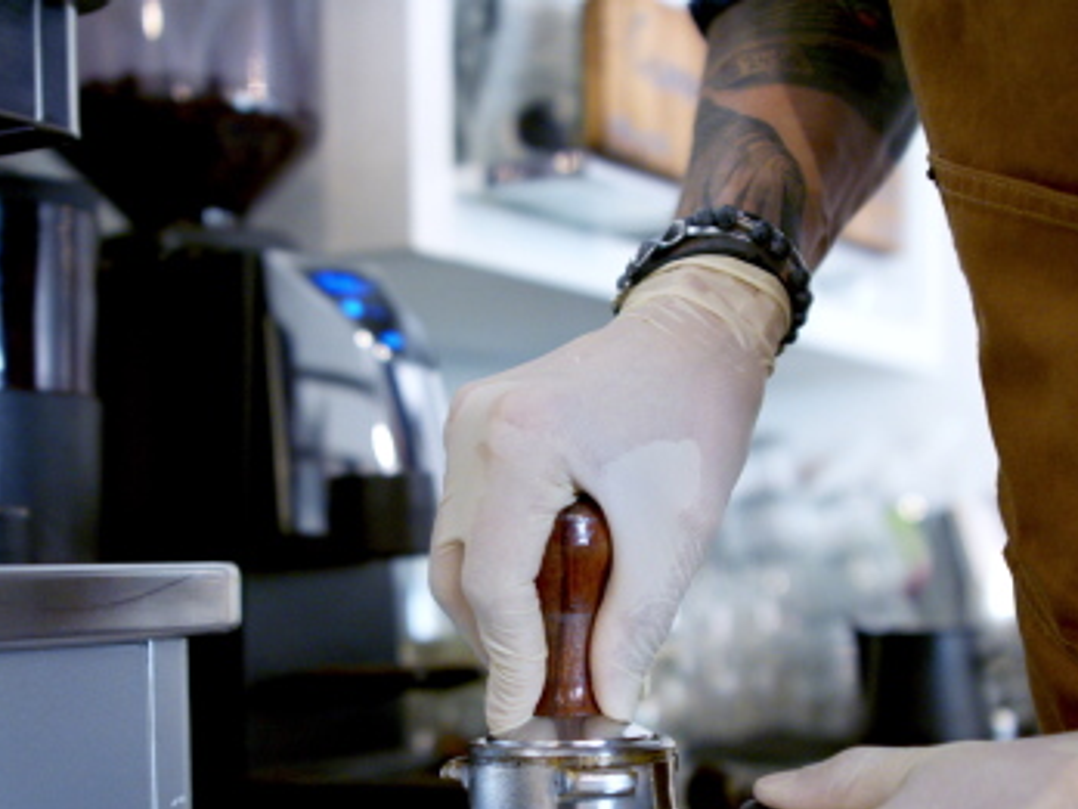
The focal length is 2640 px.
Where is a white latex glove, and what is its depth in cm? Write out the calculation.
Position in the image: (617, 454)
Endpoints: (487, 714), (735, 261)
Apparent size = √((735 - 487)² + (714 - 261)²) = 516 px
Physical size ≈ 19.0 cm
Depth = focal length · physical size / apparent size = 2640 · 19.0 / 516 = 97.2 cm
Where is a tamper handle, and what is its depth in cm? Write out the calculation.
Position in the image: (574, 605)
Endpoints: (565, 714), (580, 497)
Apparent size = √((580 - 565)² + (714 - 497)²) = 218 px
Physical size ≈ 7.3 cm
Depth = focal length · physical size / apparent size = 2640 · 7.3 / 218 = 88.4 cm
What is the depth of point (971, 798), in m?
0.81
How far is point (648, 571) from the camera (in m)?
0.97
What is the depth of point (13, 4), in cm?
88.7
